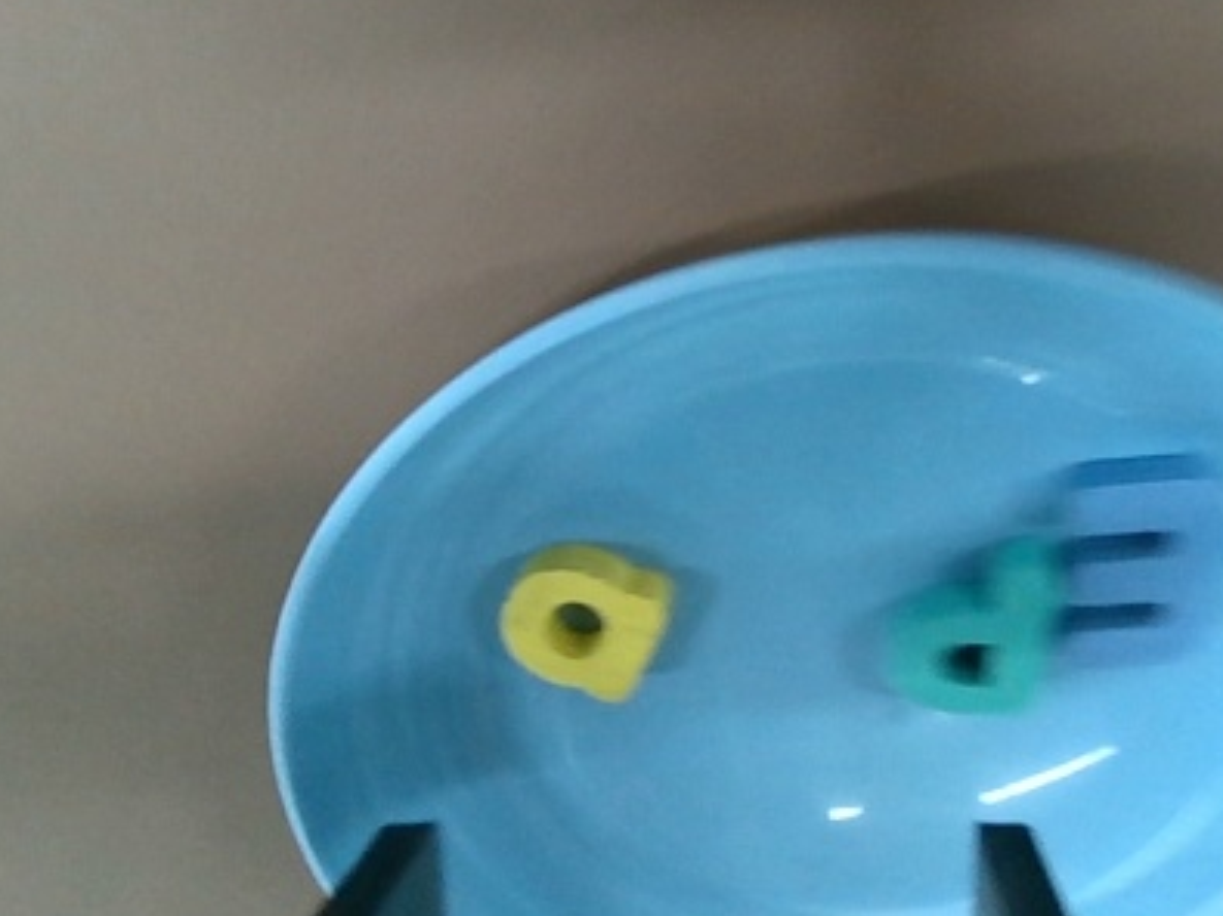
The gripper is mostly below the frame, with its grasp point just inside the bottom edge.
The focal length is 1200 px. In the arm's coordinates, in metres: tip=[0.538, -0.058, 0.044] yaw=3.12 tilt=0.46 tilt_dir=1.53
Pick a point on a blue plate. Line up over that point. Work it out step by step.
Blue plate: pixel (778, 406)
Spot straight below the gripper: (722, 651)
Offset right in the picture ~ 0.010 m
Offset up in the picture ~ 0.047 m
Picture right, in the arm's axes = (cos(yaw), sin(yaw)) = (cos(3.12), sin(3.12)) = (-1.000, 0.022)
Picture up, in the arm's axes = (-sin(yaw), cos(yaw)) = (-0.022, -1.000)
Move = offset right * picture right + offset up * picture up = 0.010 * (-1.000, 0.022) + 0.047 * (-0.022, -1.000) = (-0.011, -0.047) m
Goal = tip + move = (0.538, -0.058) + (-0.011, -0.047) = (0.527, -0.105) m
Length of the move = sqrt((-0.011)**2 + (-0.047)**2) = 0.048 m
Lined up to begin with (within 0.02 m)? 0.048 >= 0.02, so no
